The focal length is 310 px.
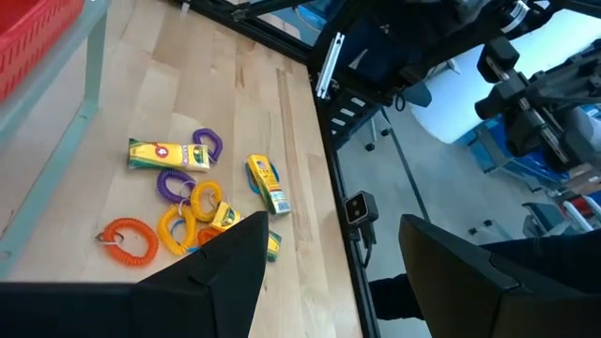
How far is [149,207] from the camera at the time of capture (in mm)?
343

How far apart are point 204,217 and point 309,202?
0.19 meters

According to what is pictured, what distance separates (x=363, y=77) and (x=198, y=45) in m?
0.46

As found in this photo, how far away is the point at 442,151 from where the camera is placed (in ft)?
10.38

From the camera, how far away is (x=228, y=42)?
2.075ft

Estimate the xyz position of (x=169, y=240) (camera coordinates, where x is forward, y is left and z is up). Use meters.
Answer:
(0.329, 0.146, -0.075)

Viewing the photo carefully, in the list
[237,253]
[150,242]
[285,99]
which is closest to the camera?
[237,253]

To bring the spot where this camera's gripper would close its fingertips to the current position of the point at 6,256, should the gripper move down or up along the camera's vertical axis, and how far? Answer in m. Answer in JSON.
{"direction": "down", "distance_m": 0.052}

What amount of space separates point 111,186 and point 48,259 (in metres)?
0.09

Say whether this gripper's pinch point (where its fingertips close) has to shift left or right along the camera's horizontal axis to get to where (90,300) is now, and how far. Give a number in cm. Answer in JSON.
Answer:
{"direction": "left", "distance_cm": 3.5}

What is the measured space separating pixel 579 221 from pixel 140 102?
2.55 m

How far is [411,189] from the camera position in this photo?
235.2cm

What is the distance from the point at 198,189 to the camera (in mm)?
373

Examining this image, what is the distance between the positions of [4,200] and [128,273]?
0.13 metres

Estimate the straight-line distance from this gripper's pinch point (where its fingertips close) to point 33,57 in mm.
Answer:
200

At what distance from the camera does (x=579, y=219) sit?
6.379 feet

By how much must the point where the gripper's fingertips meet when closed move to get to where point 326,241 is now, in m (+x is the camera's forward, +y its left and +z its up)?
(0.358, -0.025, -0.088)

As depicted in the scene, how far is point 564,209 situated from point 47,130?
276.2 cm

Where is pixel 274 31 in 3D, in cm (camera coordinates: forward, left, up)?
(74.2, 7.0, 34.5)

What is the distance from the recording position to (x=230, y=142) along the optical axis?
472 millimetres

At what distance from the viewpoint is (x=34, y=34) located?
16.2 centimetres

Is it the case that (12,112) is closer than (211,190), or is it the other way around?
(12,112)

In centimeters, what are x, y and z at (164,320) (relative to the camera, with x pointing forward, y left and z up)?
(4.4, 2.0, -2.1)

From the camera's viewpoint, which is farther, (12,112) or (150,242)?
(150,242)

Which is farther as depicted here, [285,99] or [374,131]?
[374,131]

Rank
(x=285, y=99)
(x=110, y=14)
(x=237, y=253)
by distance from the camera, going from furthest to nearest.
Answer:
(x=285, y=99)
(x=110, y=14)
(x=237, y=253)

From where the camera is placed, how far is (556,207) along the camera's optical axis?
227.8 cm
